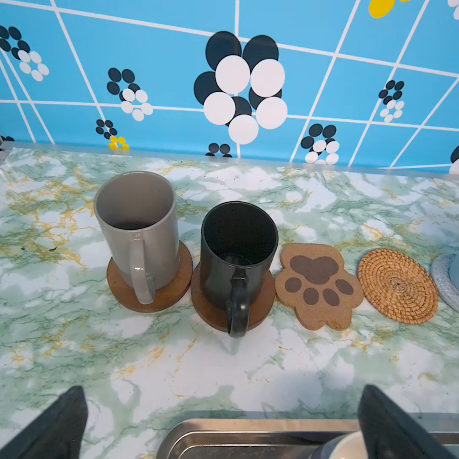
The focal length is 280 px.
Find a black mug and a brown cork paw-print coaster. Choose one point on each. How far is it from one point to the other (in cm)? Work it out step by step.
Black mug: pixel (238, 230), depth ≈ 34.1 cm
Brown cork paw-print coaster: pixel (318, 289), depth ≈ 37.8 cm
Gap across the image ≈ 12.9 cm
Depth gap = 37.8 - 34.1 = 3.7 cm
Total distance = √(gap across the image² + depth gap²) = √(12.9² + 3.7²) = 13.4 cm
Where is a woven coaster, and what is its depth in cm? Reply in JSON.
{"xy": [400, 289], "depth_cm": 38.8}
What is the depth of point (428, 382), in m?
0.324
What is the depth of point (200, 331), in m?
0.342
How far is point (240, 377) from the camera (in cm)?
31.5
